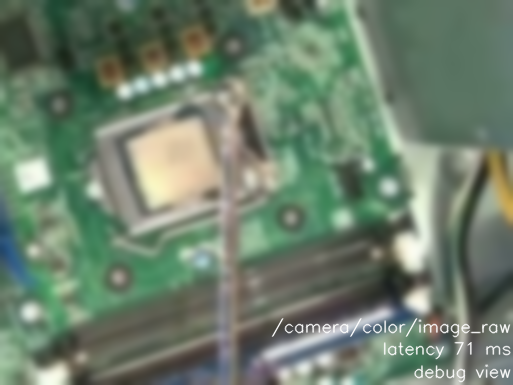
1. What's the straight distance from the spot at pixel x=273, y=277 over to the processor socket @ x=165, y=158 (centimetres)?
6.6 cm
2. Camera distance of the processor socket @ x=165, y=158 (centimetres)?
26.7 cm
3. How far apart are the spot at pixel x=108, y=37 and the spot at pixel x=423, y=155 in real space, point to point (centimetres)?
14.4 cm
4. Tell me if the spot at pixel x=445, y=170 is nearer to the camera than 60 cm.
Yes
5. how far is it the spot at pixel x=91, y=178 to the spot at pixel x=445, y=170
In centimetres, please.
15.3 cm
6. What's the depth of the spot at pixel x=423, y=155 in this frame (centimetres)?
29.9 cm
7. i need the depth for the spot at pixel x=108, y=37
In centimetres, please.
26.5 cm
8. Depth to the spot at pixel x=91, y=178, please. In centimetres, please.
26.7 cm
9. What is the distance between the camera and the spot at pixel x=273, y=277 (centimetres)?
27.9 cm
